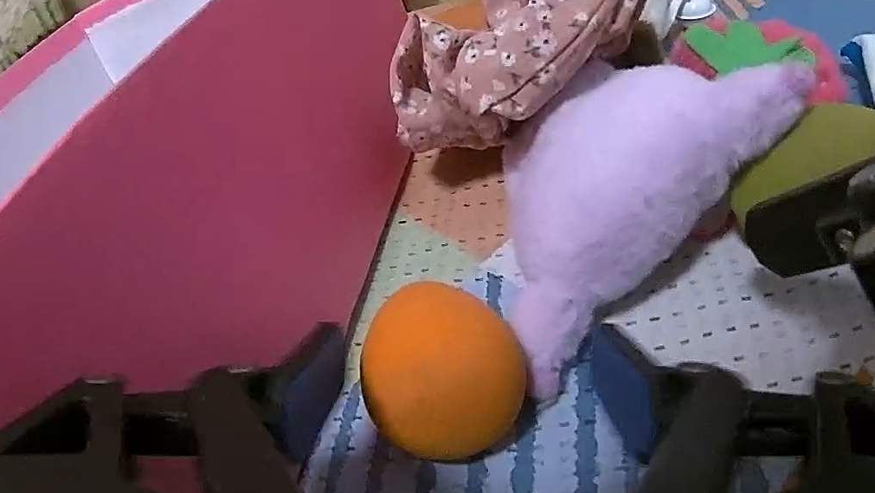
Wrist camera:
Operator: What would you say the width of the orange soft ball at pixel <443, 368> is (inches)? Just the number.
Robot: 1.6
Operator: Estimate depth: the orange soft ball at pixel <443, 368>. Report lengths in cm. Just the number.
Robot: 14.1
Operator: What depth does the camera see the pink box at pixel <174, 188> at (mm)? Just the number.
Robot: 138
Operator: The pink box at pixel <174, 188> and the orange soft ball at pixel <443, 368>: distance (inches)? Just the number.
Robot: 2.9
